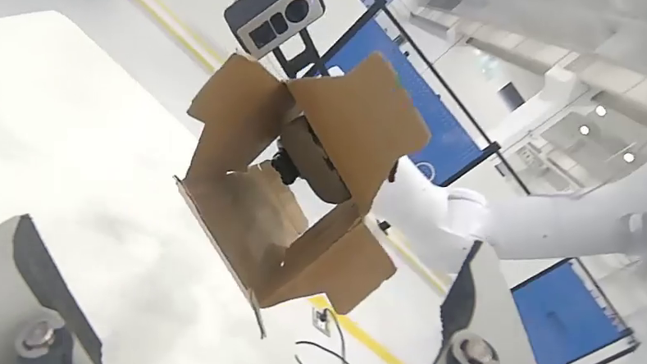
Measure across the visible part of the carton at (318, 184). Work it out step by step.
Actual size: about 12.2 cm
Edge pixels: (246, 57), (377, 287)
Size in pixels = sqrt((377 - 246)^2 + (287 - 57)^2) = 265 px
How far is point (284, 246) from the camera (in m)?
0.286
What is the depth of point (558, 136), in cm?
517.3
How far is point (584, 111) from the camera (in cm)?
494.8
